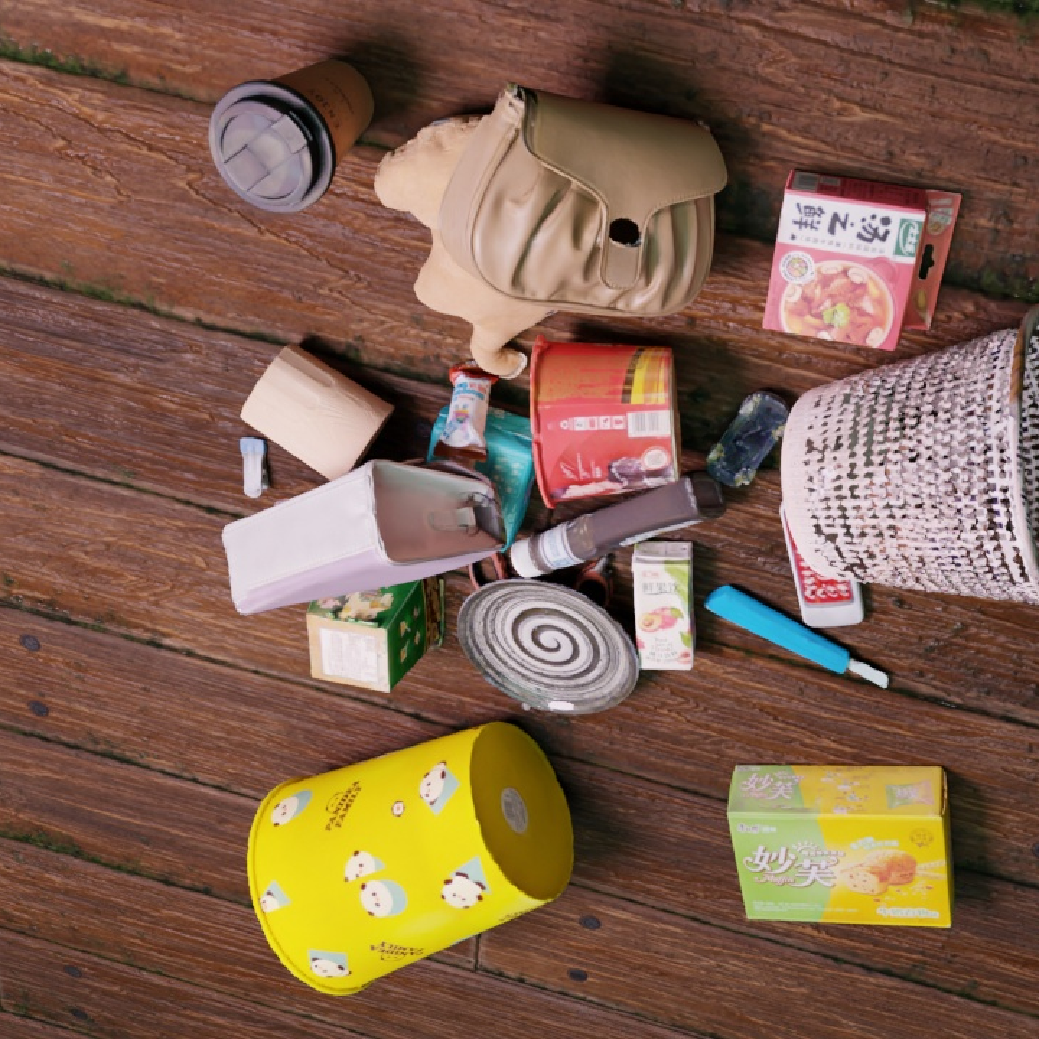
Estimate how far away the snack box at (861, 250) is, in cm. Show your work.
Edge pixels: (774, 247), (942, 276)
True size: about 12.7 cm
Size in pixels = sqrt((942 - 774)^2 + (276 - 247)^2) = 170 px
Focal length: about 1320 px
Distance = focal length * true size / size in pixels = 1320 * 12.7 / 170 = 98.6 cm
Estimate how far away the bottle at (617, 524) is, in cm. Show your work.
Edge pixels: (510, 562), (721, 489)
True size: about 19.4 cm
Size in pixels = sqrt((721 - 510)^2 + (562 - 489)^2) = 223 px
Distance = focal length * true size / size in pixels = 1320 * 19.4 / 223 = 114.8 cm
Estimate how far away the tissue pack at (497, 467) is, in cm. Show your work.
Edge pixels: (506, 411), (506, 548)
True size: about 12.1 cm
Size in pixels = 548 - 411 = 137 px
Distance = focal length * true size / size in pixels = 1320 * 12.1 / 137 = 116.6 cm
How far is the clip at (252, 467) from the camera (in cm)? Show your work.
Edge pixels: (251, 436), (257, 498)
True size: about 5.8 cm
Size in pixels = sqrt((257 - 251)^2 + (498 - 436)^2) = 62 px
Distance = focal length * true size / size in pixels = 1320 * 5.8 / 62 = 123.5 cm
